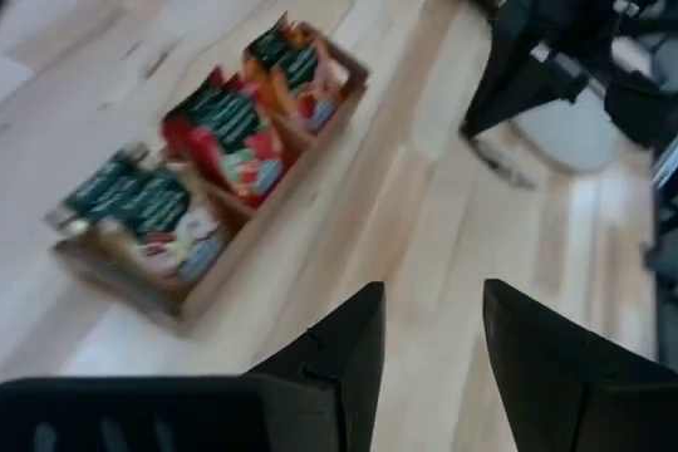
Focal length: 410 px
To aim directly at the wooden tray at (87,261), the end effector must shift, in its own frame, down.
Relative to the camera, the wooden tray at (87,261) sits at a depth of 20.7 centimetres.
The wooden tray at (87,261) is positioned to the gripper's left.
